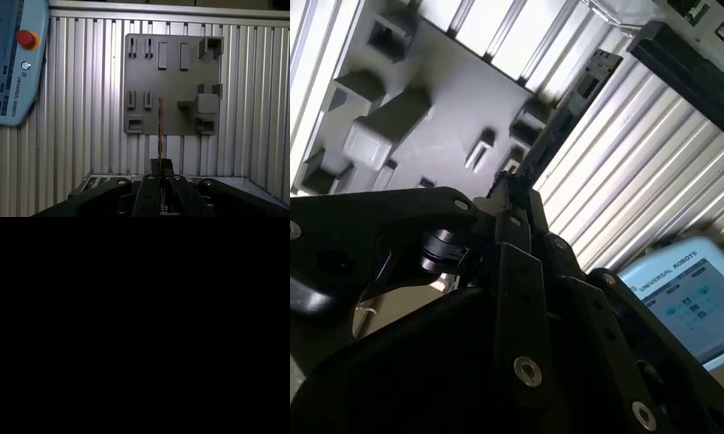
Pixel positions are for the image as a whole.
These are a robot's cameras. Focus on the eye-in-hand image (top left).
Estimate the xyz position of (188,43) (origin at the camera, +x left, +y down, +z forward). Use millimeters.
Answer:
(-91, -142, 376)

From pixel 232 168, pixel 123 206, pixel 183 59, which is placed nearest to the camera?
pixel 123 206

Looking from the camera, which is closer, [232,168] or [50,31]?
[50,31]

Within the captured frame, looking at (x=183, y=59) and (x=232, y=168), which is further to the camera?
(x=232, y=168)

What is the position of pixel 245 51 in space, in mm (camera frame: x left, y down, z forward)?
(-224, -132, 399)

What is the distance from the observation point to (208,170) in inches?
15.85

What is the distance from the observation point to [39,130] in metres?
0.38

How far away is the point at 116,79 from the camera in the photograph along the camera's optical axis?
38.9 centimetres

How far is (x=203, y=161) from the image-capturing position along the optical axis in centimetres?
40.2

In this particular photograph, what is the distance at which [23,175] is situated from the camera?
38.6 cm

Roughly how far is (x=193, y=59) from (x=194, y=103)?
0.16m

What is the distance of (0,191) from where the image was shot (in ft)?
1.27

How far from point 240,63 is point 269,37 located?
8.9 centimetres

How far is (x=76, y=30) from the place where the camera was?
0.38m

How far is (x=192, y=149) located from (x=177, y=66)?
187 millimetres

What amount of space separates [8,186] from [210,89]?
0.49 meters

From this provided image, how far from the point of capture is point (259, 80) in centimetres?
40.1
